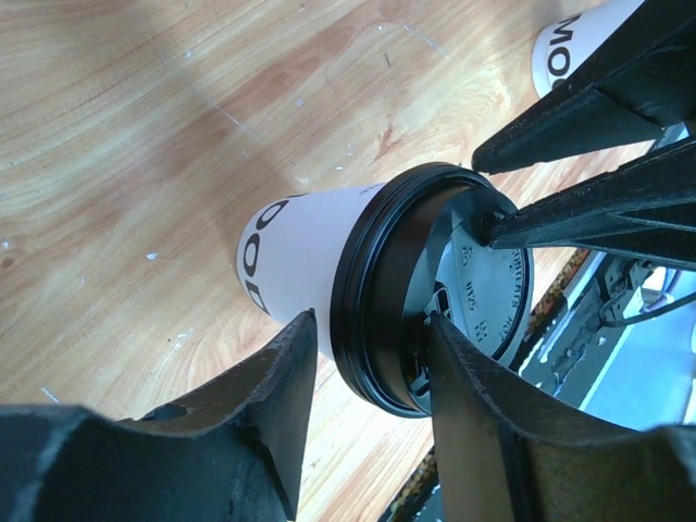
<question>How far away along the pointing direction is the cup at 570,38 from the gripper fingertips? Roughly is fine. Reply in plain English.</question>
<answer>Approximately 25 cm.</answer>
<question>In which lateral direction, left or right, does the cup at 570,38 sit relative to the gripper? Reply in plain English.</question>
<answer>Confirmed: right.</answer>
